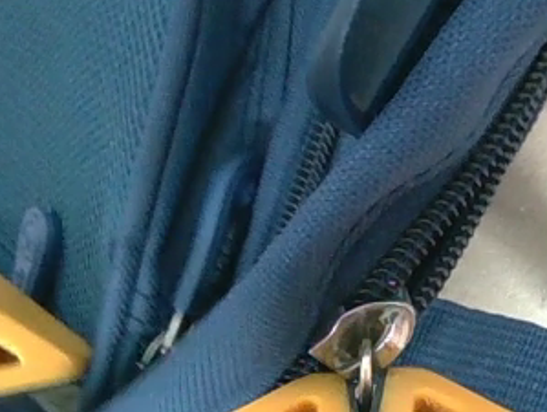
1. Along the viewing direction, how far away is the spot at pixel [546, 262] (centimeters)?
It's roughly 18.4 cm from the lens.
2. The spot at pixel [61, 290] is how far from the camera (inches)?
Looks like 5.7 in.
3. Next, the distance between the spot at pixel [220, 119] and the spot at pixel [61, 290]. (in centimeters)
Looks like 4.4 cm.
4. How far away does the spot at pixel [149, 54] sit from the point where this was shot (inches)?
Estimated at 5.6 in.
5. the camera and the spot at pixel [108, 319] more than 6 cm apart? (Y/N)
Y
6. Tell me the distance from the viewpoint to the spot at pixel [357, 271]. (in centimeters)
Roughly 8.8 cm from the viewpoint.
